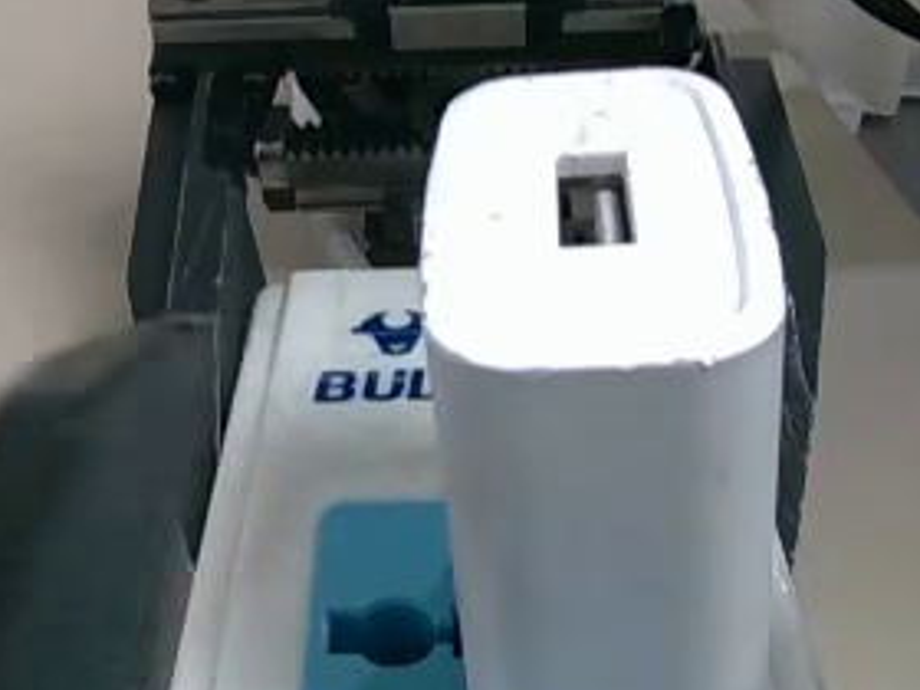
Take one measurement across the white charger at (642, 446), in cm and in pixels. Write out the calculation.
Physical span: about 2.1 cm
Endpoints: (446, 462), (777, 436)
Span in pixels = sqrt((777 - 446)^2 + (462 - 436)^2) = 332 px
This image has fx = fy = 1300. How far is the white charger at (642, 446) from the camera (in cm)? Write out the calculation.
Depth = focal length * physical span / span in pixels = 1300 * 2.1 / 332 = 8.2 cm
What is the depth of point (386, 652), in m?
0.108
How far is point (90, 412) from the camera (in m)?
0.081
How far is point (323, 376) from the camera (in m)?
0.149
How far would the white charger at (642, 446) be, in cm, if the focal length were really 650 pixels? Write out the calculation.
Depth = focal length * physical span / span in pixels = 650 * 2.1 / 332 = 4.1 cm
